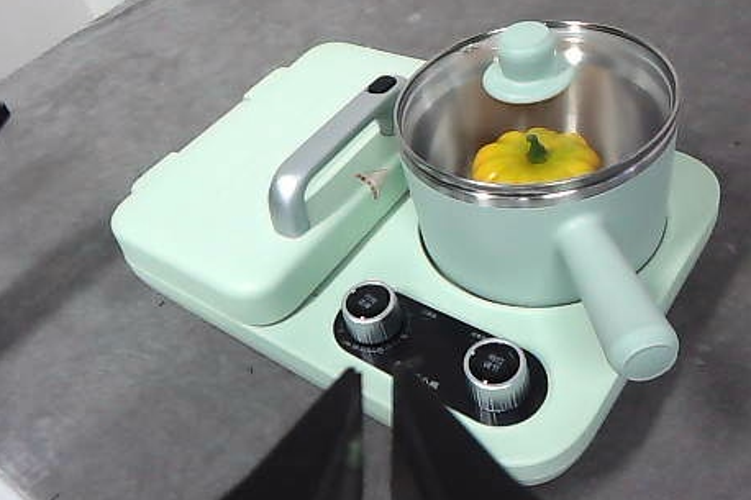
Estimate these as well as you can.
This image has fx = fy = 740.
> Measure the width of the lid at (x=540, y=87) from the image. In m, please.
About 0.100m across.
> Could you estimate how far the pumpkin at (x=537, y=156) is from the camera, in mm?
Close to 422mm.
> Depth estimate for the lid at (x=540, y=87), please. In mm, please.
I'd say 392mm.
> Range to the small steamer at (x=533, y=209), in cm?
The depth is 37.3cm.
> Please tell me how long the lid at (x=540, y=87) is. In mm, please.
Roughly 152mm at its longest.
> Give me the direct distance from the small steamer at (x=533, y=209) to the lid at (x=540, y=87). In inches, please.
They're about 2.7in apart.
